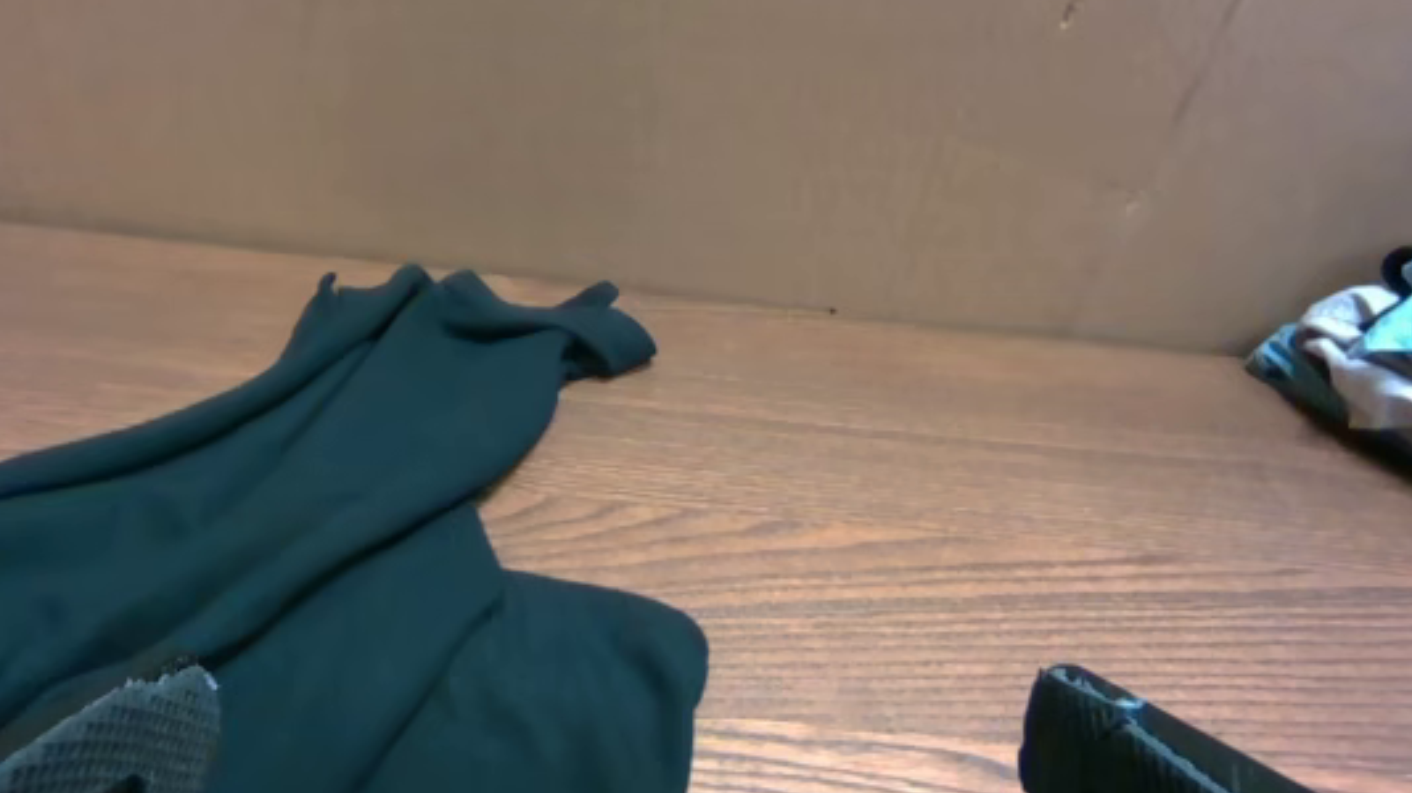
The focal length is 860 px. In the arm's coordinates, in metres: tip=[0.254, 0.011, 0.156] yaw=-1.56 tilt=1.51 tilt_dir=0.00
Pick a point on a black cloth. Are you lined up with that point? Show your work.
Black cloth: pixel (456, 696)
Where the gripper would land if lowered straight down: below the image
Offset right in the image: about -0.034 m
Offset up in the image: about 0.134 m
Image right, in the arm's axes = (cos(yaw), sin(yaw)) = (cos(-1.56), sin(-1.56)) = (0.011, -1.000)
Image up, in the arm's axes = (-sin(yaw), cos(yaw)) = (1.000, 0.011)
Move = offset right * image right + offset up * image up = -0.034 * (0.011, -1.000) + 0.134 * (1.000, 0.011) = (0.134, 0.035) m
Goal = tip + move = (0.254, 0.011) + (0.134, 0.035) = (0.388, 0.046) m
Length of the move = sqrt(0.134^2 + 0.035^2) = 0.138 m
Lined up (within 0.02 m)? 0.138 >= 0.02, so no
